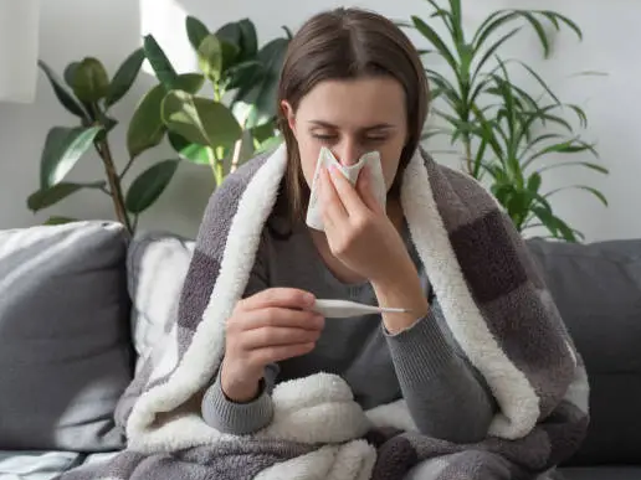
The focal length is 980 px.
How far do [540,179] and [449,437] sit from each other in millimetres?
1036

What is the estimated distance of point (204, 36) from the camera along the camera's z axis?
2.06 meters

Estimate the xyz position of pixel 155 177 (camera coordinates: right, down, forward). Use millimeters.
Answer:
(-355, -134, 2116)

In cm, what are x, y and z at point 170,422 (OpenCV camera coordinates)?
(-19, 23, 123)

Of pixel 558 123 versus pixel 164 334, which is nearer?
pixel 164 334

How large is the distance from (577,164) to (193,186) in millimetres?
870

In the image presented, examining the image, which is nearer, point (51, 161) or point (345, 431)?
point (345, 431)

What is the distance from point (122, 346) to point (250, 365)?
2.02ft

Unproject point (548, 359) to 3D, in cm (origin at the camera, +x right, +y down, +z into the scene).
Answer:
(30, 16, 127)

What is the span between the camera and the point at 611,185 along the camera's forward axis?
2.20 metres

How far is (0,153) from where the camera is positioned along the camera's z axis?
2.24m

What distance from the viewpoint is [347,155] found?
1105mm

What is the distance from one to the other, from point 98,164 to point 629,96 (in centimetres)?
121

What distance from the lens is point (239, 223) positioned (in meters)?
1.28

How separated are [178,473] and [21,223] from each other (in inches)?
51.2

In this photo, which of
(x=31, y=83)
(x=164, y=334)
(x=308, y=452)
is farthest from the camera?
(x=31, y=83)

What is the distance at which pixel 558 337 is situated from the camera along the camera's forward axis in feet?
4.20

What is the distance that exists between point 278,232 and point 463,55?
0.82 m

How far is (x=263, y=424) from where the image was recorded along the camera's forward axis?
1.16m

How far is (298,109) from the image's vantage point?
3.83 ft

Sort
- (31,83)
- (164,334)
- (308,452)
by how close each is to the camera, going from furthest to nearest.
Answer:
(31,83), (164,334), (308,452)

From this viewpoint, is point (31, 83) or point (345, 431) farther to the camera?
point (31, 83)

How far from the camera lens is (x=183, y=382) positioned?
123cm
